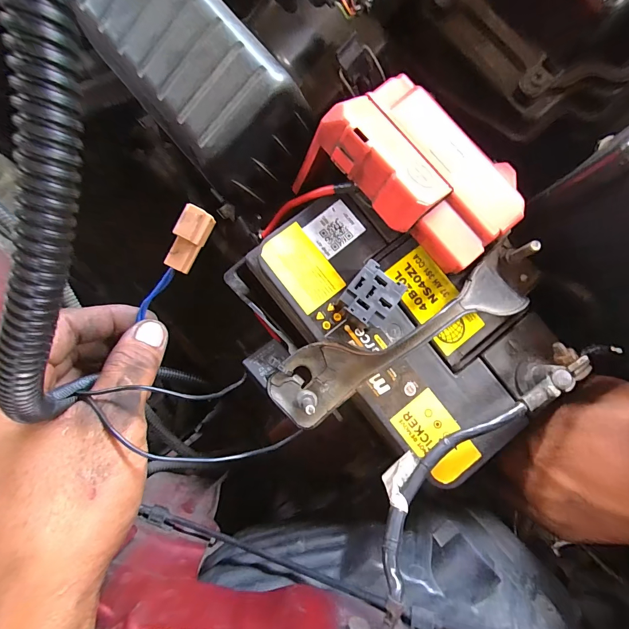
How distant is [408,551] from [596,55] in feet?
0.99

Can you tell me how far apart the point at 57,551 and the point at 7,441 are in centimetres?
4.3

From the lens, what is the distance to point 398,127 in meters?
0.20

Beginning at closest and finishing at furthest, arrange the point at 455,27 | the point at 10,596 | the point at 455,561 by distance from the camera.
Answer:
the point at 10,596
the point at 455,561
the point at 455,27

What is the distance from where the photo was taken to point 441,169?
0.19 metres

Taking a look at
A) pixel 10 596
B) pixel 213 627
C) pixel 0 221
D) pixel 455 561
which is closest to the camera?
pixel 10 596

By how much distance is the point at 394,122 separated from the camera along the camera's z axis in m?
0.20

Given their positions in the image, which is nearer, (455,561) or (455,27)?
(455,561)

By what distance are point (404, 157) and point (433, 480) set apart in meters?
0.18

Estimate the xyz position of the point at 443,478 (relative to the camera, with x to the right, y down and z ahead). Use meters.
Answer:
(0.075, 0.095, 0.204)

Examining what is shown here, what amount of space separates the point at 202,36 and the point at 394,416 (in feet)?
0.81

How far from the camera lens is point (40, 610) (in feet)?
0.37

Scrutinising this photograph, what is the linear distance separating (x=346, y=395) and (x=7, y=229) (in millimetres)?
270

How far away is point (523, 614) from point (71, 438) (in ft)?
0.82

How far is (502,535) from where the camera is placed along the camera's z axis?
228 millimetres

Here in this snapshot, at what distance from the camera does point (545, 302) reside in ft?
0.81

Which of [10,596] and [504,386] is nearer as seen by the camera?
[10,596]

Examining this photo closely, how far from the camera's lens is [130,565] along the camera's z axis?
0.635 feet

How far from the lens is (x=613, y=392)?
20.3 cm

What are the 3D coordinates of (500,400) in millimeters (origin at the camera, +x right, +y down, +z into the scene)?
(112, 52, 211)

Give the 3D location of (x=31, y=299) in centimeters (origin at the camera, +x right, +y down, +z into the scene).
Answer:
(-6.0, -0.3, 7.4)

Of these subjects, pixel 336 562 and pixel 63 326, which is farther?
pixel 336 562

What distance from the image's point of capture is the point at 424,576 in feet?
0.64
